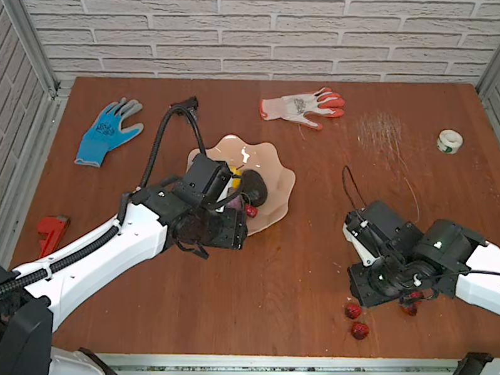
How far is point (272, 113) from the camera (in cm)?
117.3
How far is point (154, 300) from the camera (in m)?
0.874
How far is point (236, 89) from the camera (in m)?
1.246
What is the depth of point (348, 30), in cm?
116.0
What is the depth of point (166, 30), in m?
1.152
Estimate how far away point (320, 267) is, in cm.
91.8
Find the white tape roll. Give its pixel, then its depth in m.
(450, 141), 1.101 m
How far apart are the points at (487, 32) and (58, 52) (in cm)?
111.5
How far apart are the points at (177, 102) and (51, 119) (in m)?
0.334
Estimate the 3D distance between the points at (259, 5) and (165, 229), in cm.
69.0
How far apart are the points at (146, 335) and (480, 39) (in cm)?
105.7
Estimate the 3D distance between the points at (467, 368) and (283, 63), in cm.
80.5
